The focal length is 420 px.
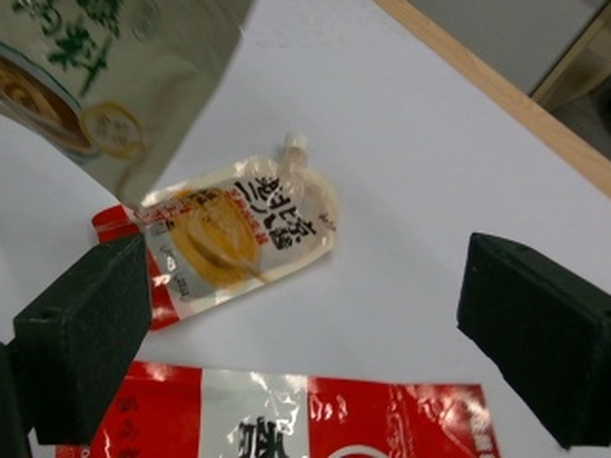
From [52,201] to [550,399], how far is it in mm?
275

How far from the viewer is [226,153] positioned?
312 mm

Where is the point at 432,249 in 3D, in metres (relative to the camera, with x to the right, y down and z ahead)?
(0.090, 0.014, 0.305)

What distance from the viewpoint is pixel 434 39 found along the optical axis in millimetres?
520

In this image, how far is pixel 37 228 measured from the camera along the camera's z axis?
9.47 inches

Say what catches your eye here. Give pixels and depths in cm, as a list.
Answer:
- lifted pouch (96, 77): 16.8 cm
- small spouted sauce pouch (239, 233): 25.4 cm
- red pouch (277, 420): 21.2 cm

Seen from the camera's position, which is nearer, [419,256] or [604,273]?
[419,256]

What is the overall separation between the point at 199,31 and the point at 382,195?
20.0 cm

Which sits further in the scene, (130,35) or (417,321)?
(417,321)

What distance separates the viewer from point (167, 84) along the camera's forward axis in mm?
168

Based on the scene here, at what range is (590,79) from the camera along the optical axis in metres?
1.58

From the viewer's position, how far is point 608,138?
157.5cm

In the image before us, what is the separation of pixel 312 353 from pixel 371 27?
0.38 m

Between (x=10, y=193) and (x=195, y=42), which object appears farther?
(x=10, y=193)

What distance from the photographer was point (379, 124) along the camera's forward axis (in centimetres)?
37.2

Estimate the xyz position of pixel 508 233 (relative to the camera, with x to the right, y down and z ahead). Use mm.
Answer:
(155, 4, 332)

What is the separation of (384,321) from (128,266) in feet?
0.67

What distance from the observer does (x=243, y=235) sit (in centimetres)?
25.5
